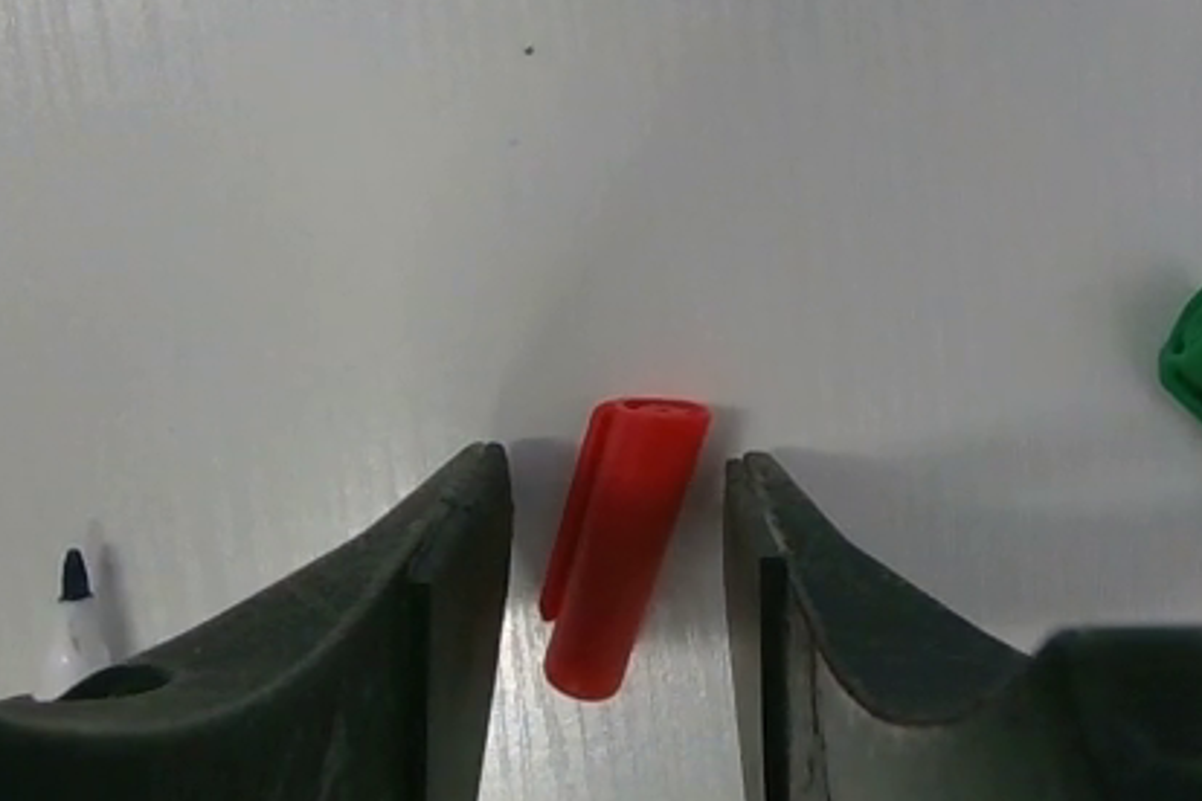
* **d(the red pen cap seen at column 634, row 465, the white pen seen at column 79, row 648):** 8 cm
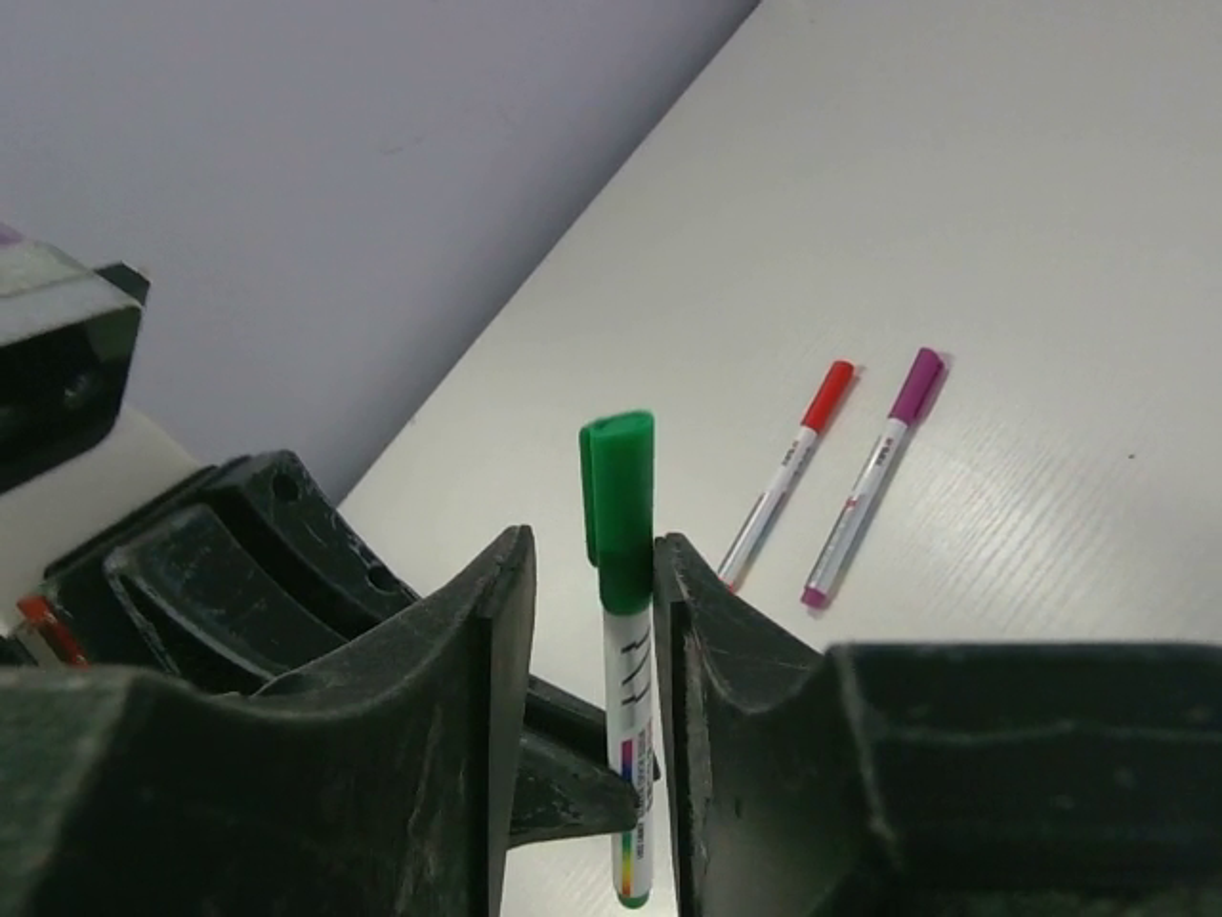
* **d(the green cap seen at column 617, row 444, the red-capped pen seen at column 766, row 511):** 27 cm
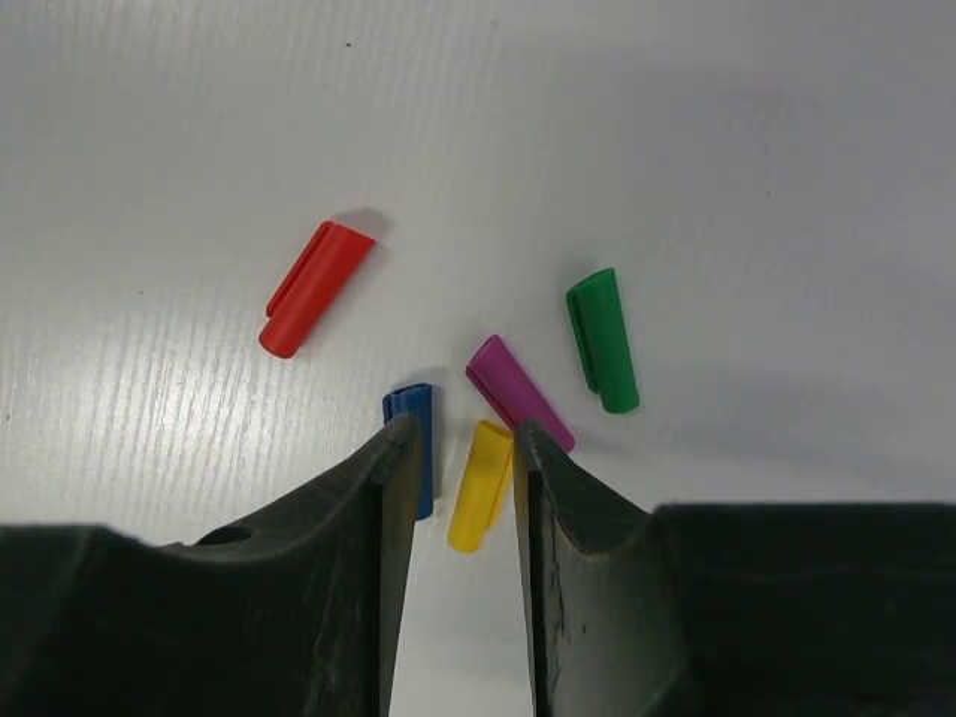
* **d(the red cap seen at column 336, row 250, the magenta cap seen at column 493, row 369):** 5 cm
